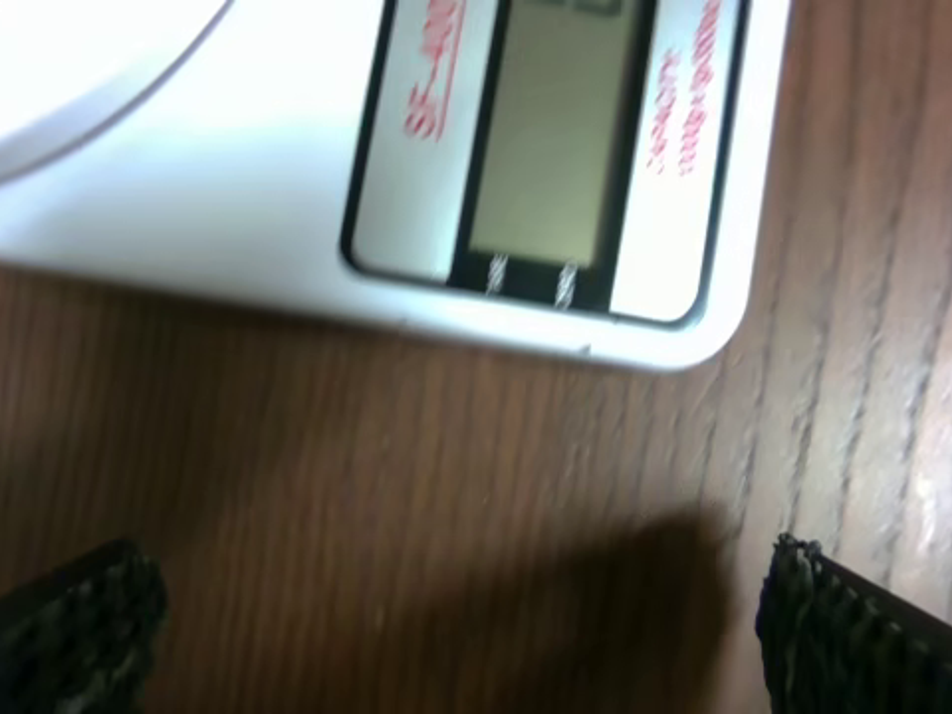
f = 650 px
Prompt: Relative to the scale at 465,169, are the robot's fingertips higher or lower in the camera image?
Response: Lower

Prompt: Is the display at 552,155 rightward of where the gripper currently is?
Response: Yes

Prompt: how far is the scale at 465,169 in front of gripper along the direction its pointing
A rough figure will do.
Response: Approximately 3 cm

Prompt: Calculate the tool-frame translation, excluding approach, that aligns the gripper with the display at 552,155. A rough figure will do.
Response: 1 cm to the right and 6 cm up

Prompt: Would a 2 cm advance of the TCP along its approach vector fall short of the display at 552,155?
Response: Yes

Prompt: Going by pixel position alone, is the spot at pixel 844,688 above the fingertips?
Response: No

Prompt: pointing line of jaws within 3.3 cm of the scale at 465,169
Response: No

